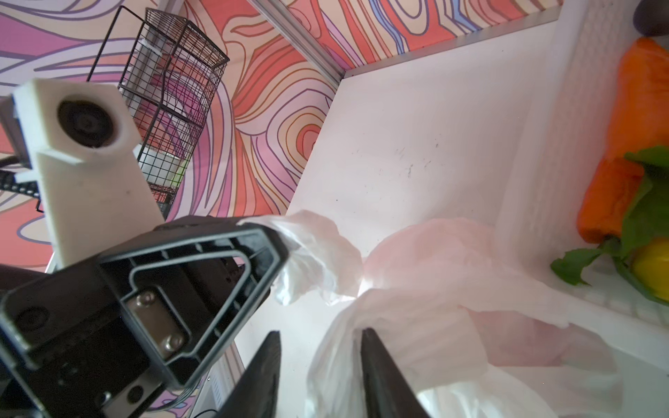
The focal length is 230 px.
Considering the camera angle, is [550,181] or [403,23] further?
[403,23]

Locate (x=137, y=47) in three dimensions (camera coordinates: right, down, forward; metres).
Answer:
(-0.328, -0.271, 0.419)

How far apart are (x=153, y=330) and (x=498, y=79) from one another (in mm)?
441

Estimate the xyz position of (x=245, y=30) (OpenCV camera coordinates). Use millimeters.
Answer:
(-171, -377, 530)

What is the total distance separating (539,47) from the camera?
29.5cm

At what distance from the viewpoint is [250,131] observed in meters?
0.587

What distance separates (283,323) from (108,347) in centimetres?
42.1

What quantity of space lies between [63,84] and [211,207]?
506 millimetres

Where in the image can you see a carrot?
(630, 126)

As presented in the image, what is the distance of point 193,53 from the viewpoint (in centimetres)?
46.0

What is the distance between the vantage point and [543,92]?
18.3 centimetres

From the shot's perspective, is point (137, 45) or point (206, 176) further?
point (206, 176)

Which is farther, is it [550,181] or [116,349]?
[550,181]

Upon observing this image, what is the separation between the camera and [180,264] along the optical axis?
0.111 meters

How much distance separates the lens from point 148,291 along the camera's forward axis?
10.1 cm

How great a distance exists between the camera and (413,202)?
1.165ft

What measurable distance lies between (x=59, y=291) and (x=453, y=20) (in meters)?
0.550

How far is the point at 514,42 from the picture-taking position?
1.052 feet
